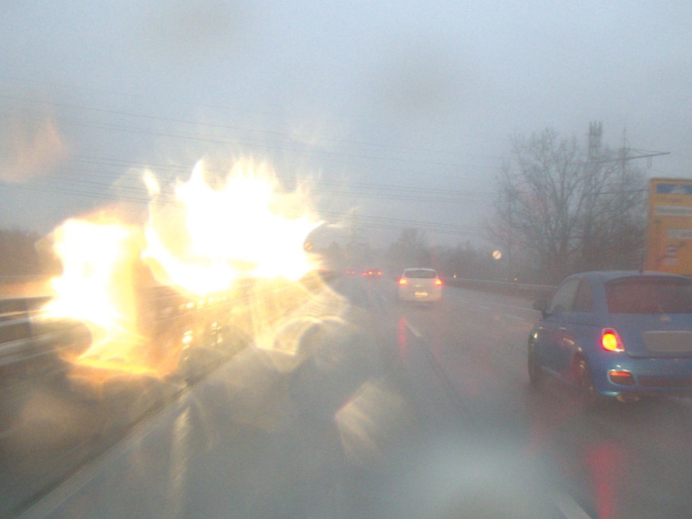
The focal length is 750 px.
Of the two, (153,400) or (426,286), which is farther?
(426,286)

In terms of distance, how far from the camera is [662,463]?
6.39 metres

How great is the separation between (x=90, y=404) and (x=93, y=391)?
39 cm

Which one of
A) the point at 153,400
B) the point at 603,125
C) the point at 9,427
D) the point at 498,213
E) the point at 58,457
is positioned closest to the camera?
the point at 58,457

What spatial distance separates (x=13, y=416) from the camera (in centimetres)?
692

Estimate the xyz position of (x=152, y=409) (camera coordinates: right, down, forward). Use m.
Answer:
(-2.02, 1.49, 7.95)

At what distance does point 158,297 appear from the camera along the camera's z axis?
54.2 feet

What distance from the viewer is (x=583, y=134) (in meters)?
26.3

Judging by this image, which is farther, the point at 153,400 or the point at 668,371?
the point at 153,400

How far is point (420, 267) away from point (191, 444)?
21.1m

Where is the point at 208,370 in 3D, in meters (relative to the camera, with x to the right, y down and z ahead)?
(-1.98, 1.53, 10.93)

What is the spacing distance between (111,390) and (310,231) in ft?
147

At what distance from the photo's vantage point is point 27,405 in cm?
736

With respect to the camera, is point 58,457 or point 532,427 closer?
point 58,457

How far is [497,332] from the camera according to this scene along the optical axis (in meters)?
53.6

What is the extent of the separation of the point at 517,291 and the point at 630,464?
48042mm

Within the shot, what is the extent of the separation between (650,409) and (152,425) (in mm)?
4581

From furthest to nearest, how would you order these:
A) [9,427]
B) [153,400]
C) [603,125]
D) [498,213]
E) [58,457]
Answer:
[498,213] → [603,125] → [153,400] → [9,427] → [58,457]

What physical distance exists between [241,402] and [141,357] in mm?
2986

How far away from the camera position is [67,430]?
23.9ft

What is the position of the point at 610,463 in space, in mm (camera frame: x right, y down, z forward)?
(2341, 1717, 6510)

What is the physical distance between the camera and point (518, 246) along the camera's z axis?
175 feet

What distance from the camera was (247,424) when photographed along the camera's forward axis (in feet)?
23.7
